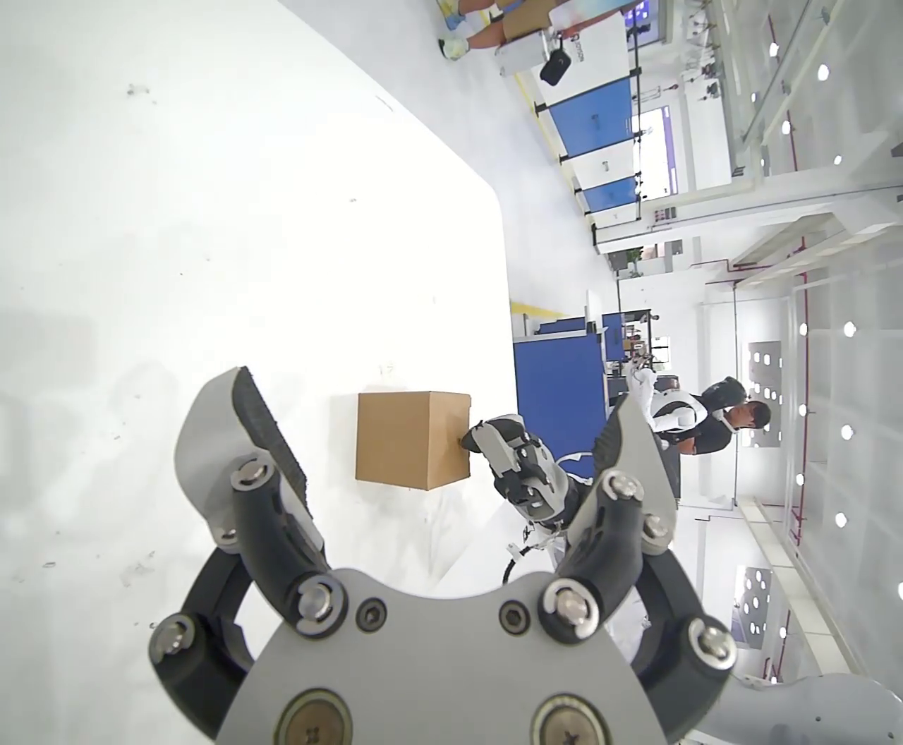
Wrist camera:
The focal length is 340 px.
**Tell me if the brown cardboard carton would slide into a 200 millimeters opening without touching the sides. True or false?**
true

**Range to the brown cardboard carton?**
284 millimeters

